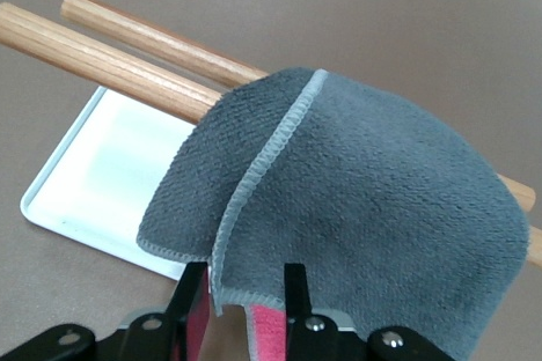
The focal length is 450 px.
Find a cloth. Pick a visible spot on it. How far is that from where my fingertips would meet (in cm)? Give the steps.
Where the fingertips would meet: pixel (245, 288), depth ≈ 16.4 cm
Cloth: pixel (320, 170), depth ≈ 15.0 cm
Forward = object depth − fingertip depth = 15.0 − 16.4 = -1.4 cm
Right of the fingertips ≈ 2.6 cm
Down from the fingertips ≈ -4.5 cm
Straight-line distance = √(forward² + right² + down²) = √((-1.4)² + 2.6² + (-4.5)²) = 5.4 cm
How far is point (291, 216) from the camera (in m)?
0.154
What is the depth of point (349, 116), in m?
0.160
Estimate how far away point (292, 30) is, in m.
0.372
